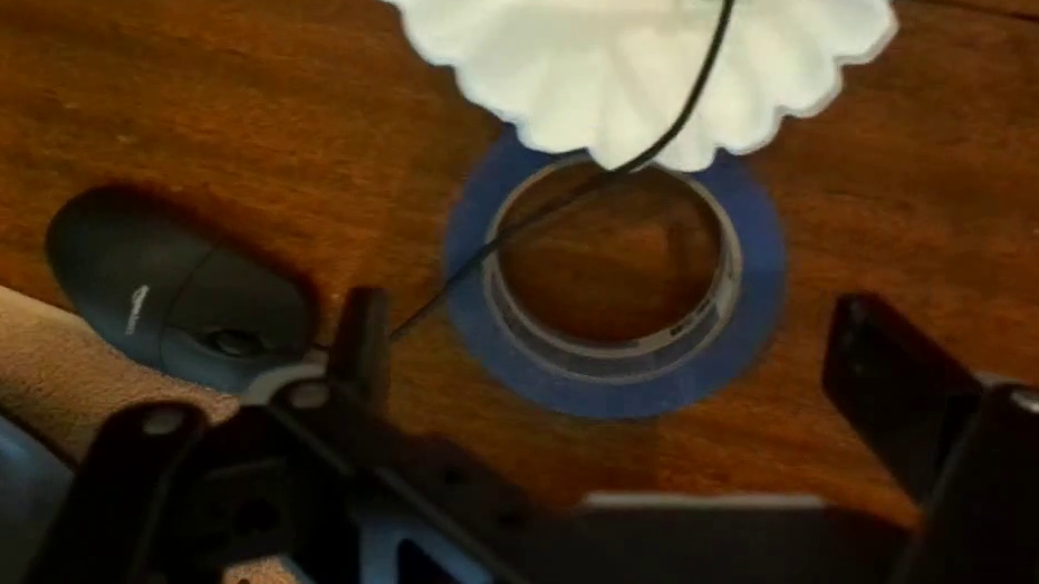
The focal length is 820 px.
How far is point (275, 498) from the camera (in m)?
0.114
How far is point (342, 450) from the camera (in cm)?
10.1
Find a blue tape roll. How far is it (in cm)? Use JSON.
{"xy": [641, 377], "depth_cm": 27.4}
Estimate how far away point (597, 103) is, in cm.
22.5
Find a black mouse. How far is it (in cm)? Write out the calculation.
Location: (204, 316)
Edge pixels: (52, 221), (285, 365)
Size in the image = √((285 − 52)² + (365 − 221)²) = 274 px
Physical size ≈ 10.0 cm
Distance = focal length × physical size / size in the image = 820 × 10.0 / 274 = 29.9 cm
